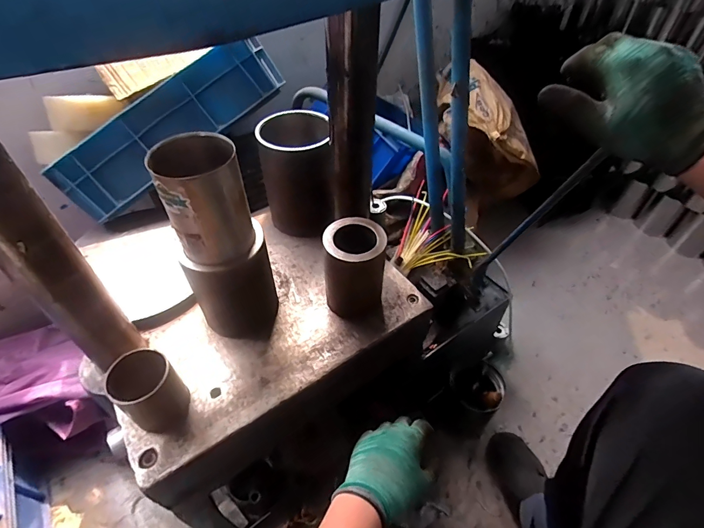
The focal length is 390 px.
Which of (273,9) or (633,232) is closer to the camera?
(273,9)

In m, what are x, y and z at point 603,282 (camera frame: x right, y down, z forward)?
(0.795, 0.059, 1.219)

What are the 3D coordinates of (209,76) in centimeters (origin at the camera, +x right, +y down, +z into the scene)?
(-24.8, -32.5, 67.0)

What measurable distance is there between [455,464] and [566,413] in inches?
12.28

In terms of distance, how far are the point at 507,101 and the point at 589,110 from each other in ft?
2.676

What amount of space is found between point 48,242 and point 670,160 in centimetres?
58.9

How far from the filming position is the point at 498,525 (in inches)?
30.83

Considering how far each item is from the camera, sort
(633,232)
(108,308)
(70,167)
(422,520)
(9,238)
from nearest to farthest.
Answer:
(9,238) < (108,308) < (70,167) < (422,520) < (633,232)

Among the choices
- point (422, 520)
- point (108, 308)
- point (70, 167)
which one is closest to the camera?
point (108, 308)

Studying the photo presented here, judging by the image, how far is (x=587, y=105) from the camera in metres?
0.348

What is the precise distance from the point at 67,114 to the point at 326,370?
67.6 centimetres

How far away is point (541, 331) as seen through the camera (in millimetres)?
1077

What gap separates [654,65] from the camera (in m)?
0.334

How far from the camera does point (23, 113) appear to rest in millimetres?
757

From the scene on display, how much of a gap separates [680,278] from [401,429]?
122.0cm

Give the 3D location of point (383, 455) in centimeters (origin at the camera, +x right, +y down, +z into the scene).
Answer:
(3.7, 22.7, 45.6)

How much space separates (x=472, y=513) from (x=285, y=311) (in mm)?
598

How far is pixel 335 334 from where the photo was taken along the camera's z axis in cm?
58.0

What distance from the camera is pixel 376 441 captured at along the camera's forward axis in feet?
1.579

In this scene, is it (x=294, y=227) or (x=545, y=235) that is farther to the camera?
(x=545, y=235)

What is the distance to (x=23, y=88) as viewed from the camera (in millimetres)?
741

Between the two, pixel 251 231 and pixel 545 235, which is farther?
pixel 545 235

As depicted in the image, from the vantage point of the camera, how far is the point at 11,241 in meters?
0.356
